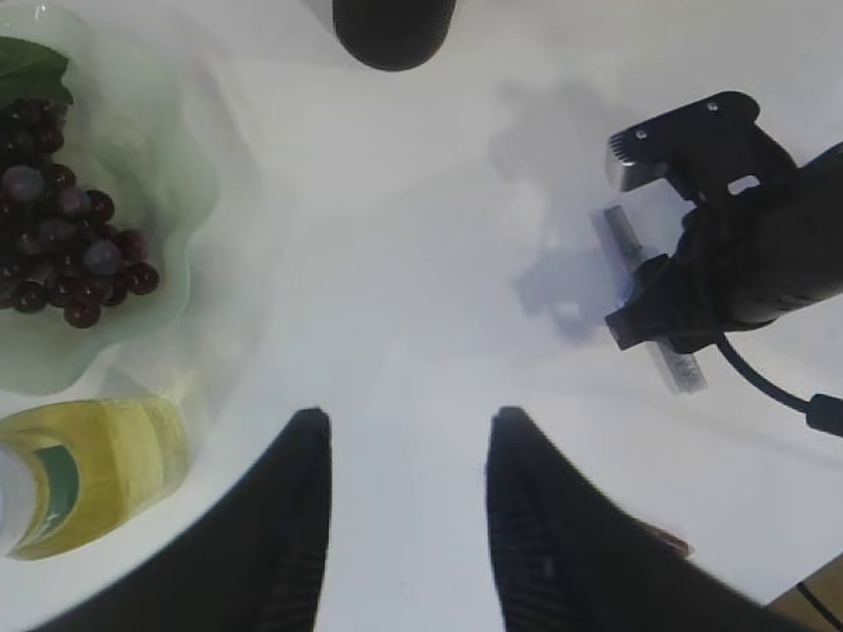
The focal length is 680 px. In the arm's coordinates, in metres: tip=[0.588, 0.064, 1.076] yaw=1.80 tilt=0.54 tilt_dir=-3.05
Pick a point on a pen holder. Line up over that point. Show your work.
Pen holder: at (397, 13)
Spot straight below the gripper: (360, 406)
Error right in the image ≈ 0.015 m
Error up in the image ≈ 0.227 m
Image right, in the arm's axes = (cos(yaw), sin(yaw)) = (cos(1.80), sin(1.80)) = (-0.227, 0.974)
Image up, in the arm's axes = (-sin(yaw), cos(yaw)) = (-0.974, -0.227)
Move = error right × image right + error up × image up = 0.015 × (-0.227, 0.974) + 0.227 × (-0.974, -0.227) = (-0.225, -0.037) m
Target = tip + move = (0.588, 0.064) + (-0.225, -0.037) = (0.363, 0.027) m
Length of the move = √((-0.225)² + (-0.037)²) = 0.228 m
Lined up before moving (within 0.02 m)? 0.228 ≥ 0.02, so no
